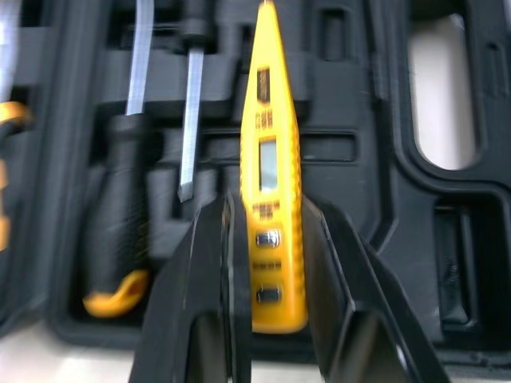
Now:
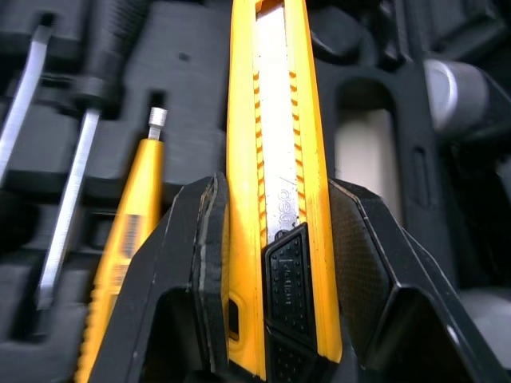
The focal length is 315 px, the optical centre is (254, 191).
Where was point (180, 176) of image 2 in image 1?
hidden
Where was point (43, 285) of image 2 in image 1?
[183, 184]
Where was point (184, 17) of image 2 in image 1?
out of view
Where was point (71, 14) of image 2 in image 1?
out of view
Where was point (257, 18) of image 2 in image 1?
out of view
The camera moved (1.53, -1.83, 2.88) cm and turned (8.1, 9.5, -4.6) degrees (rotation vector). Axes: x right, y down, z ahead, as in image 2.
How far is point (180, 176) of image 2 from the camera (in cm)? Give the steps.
Same point in image 1: hidden, so can't triangulate
Depth: about 11.9 cm
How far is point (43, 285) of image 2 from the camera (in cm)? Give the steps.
Same point in image 1: (183, 184)
Lens distortion: small
Without the rotation = (183, 184) rotated by (-8.1, -9.5, 4.6) degrees = (124, 221)
Disparity in x = 124 - 43 = 81 px
Pixels from centre = 124 - 254 = -130 px
Depth = (focal length * move right - pixels from centre * move ahead) / disparity = (315 * 1.53 - (-130) * 2.88) / 81 = (481.95 - (-374.4)) / 81 = 856.35 / 81 = 10.6 cm
